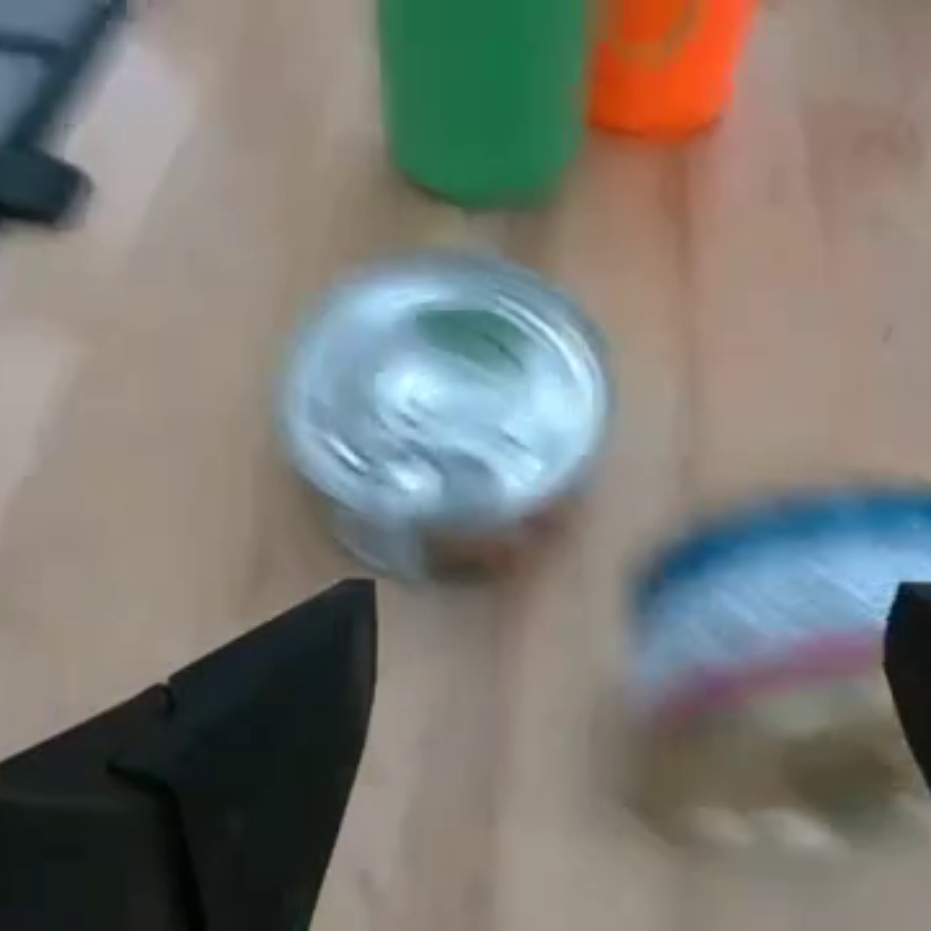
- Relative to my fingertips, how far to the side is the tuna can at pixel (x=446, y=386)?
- Left 1.4 inches
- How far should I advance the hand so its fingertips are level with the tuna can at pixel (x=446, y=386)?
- 4.1 inches
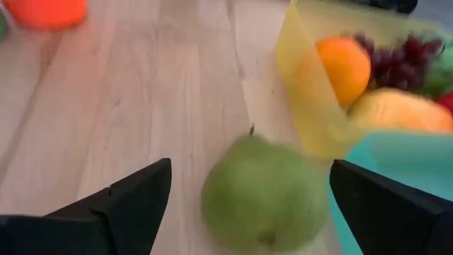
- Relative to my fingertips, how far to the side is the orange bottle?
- Left 7.4 inches
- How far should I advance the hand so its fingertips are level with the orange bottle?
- 5.8 inches
